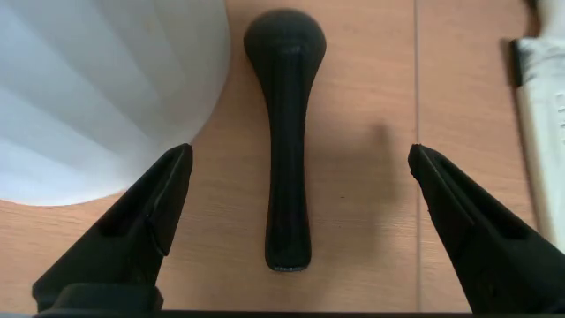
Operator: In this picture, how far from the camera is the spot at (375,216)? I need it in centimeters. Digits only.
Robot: 15.7
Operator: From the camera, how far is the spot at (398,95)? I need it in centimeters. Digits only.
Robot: 18.4
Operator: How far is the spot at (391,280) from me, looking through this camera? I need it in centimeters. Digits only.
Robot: 14.8
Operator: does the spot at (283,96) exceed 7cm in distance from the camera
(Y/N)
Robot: Y
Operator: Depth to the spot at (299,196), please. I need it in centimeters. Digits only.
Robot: 14.8
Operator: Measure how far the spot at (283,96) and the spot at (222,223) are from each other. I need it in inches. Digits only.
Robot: 2.9
